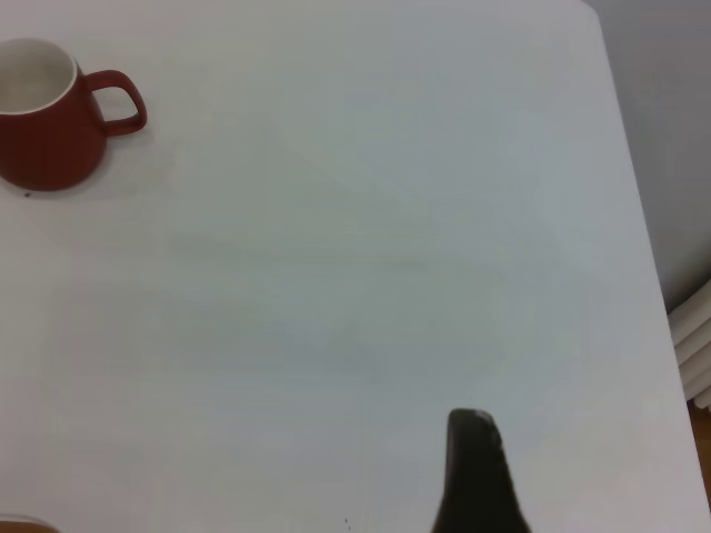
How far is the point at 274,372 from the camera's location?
1.594 ft

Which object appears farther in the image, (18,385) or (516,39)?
(516,39)

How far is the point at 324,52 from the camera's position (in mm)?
653

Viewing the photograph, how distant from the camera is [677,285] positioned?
120.5 centimetres

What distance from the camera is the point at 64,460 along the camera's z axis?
44.2 cm

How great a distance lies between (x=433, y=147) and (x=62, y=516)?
0.409 m

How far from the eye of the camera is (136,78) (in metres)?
0.613

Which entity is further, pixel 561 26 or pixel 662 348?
pixel 561 26

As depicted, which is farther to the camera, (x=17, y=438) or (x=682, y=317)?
(x=682, y=317)

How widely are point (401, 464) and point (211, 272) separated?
202 millimetres

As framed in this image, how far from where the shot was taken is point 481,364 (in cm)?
50.4

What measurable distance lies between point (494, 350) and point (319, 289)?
0.141 metres

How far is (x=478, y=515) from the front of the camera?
9.0 cm

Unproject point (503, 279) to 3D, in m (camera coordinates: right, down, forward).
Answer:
(0.124, 0.006, 0.543)

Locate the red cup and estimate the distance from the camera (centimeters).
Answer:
(44, 133), 48.2 centimeters

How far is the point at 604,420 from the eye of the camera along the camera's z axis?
0.491 metres

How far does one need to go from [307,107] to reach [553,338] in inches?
11.66

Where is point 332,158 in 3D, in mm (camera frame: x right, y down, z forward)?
(-15, -100, 589)
